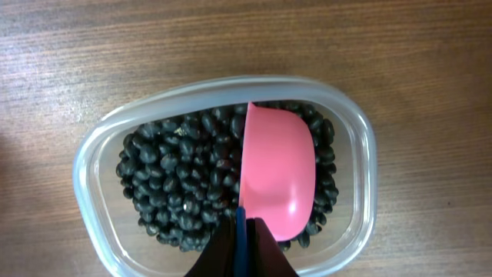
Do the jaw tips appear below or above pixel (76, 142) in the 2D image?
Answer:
below
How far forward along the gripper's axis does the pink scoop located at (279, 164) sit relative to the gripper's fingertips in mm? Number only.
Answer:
31
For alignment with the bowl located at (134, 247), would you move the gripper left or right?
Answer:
left
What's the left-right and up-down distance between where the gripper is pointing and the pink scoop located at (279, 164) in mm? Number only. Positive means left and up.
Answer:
-17, 10
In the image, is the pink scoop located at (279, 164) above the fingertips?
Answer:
yes
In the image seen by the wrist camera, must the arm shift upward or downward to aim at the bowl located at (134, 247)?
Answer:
down
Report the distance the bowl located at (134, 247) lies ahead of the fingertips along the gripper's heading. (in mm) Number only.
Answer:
90
